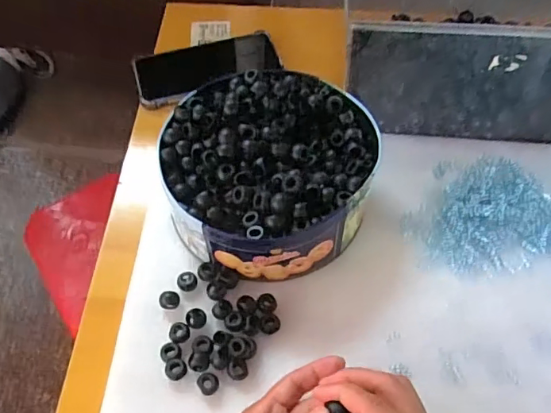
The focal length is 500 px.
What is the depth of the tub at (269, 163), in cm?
45.2
